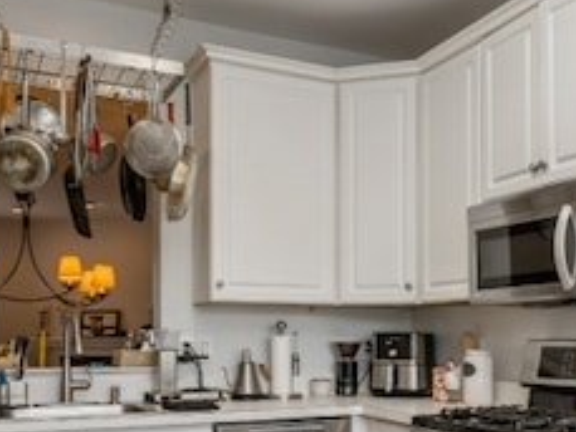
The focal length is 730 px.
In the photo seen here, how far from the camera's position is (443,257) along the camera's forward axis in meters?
3.13

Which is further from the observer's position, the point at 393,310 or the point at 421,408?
the point at 393,310

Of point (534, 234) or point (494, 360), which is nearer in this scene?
point (534, 234)

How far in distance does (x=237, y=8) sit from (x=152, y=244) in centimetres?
116

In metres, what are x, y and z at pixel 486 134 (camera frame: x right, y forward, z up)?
(0.79, 2.92, 0.31)

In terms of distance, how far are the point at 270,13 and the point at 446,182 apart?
1.21 m

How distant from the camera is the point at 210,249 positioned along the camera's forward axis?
3.26m

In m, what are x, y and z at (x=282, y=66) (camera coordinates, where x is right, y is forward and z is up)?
(0.00, 3.45, 0.64)

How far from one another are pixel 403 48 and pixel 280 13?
758 millimetres

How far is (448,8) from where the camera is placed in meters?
3.56

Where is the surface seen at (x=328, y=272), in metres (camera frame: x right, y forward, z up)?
(0.20, 3.39, -0.27)

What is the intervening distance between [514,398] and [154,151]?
1803 millimetres

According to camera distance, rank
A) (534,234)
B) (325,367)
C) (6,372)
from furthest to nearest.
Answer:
(325,367) > (6,372) > (534,234)

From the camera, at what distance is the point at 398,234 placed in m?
3.38

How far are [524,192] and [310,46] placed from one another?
5.76 ft

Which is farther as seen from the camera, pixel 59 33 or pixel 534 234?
pixel 59 33

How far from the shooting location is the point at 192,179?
10.7 feet

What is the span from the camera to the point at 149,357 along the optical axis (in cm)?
340

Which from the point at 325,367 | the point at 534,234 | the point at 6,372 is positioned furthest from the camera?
the point at 325,367

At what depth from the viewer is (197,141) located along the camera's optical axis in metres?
3.49

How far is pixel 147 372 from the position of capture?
11.1 feet

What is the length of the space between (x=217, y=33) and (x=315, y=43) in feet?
1.71

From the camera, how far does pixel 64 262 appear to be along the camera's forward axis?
11.8 feet
